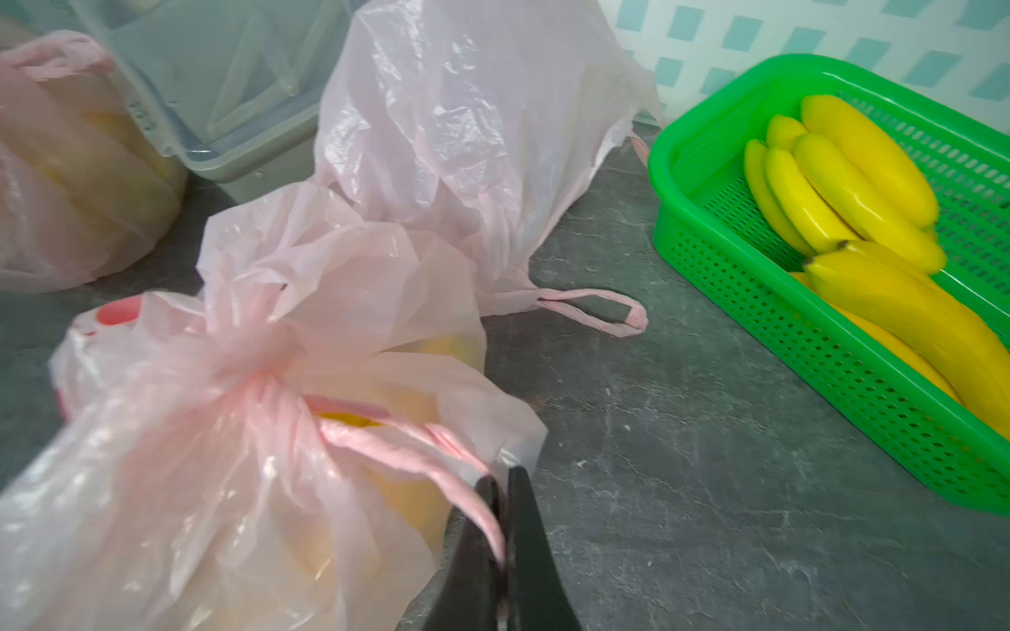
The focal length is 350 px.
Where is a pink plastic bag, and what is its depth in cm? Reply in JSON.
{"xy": [482, 99], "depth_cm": 22.1}
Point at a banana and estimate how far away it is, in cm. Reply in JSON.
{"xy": [829, 116], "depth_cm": 33.1}
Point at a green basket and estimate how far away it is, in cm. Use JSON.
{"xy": [717, 240], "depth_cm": 26.1}
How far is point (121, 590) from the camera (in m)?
0.079
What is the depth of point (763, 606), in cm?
23.9
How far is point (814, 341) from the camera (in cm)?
26.2
